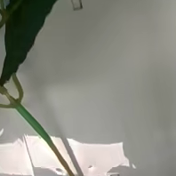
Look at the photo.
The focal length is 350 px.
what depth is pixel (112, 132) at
21.0 cm.
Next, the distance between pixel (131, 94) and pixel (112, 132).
2.6 cm.
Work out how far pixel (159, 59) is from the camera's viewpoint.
19.3 cm.
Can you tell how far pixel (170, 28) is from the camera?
18.7 cm.
